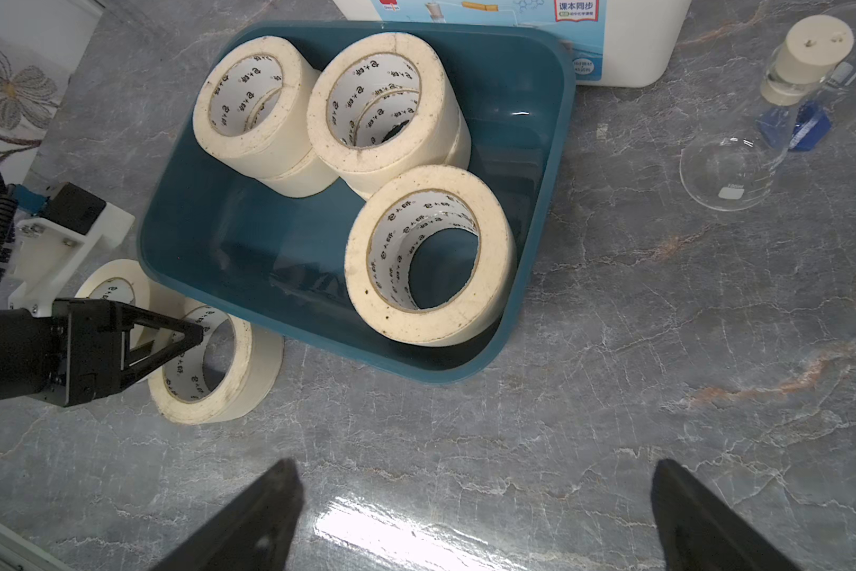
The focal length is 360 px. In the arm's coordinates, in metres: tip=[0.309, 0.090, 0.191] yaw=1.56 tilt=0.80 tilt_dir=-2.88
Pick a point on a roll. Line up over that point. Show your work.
Roll: at (434, 198)
Going straight down, the gripper lands at: (538, 428)
Offset right in the image ≈ -0.060 m
Offset up in the image ≈ 0.145 m
Image right, in the arm's axes = (cos(yaw), sin(yaw)) = (cos(1.56), sin(1.56)) = (0.011, 1.000)
Image up, in the arm's axes = (-sin(yaw), cos(yaw)) = (-1.000, 0.011)
Move = offset right × image right + offset up × image up = -0.060 × (0.011, 1.000) + 0.145 × (-1.000, 0.011) = (-0.146, -0.058) m
Target = tip + move = (0.309, 0.090) + (-0.146, -0.058) = (0.163, 0.032) m
Length of the move = √((-0.146)² + (-0.058)²) = 0.157 m
Lined up before the move (within 0.02 m)? 0.157 ≥ 0.02, so no
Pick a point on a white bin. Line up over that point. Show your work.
White bin: at (614, 13)
Going straight down, the gripper lands at: (538, 428)
Offset right in the image ≈ 0.069 m
Offset up in the image ≈ 0.245 m
Image right, in the arm's axes = (cos(yaw), sin(yaw)) = (cos(1.56), sin(1.56)) = (0.011, 1.000)
Image up, in the arm's axes = (-sin(yaw), cos(yaw)) = (-1.000, 0.011)
Move = offset right × image right + offset up × image up = 0.069 × (0.011, 1.000) + 0.245 × (-1.000, 0.011) = (-0.244, 0.072) m
Target = tip + move = (0.309, 0.090) + (-0.244, 0.072) = (0.065, 0.162) m
Length of the move = √((-0.244)² + 0.072²) = 0.254 m
Lined up before the move (within 0.02 m)? 0.254 ≥ 0.02, so no
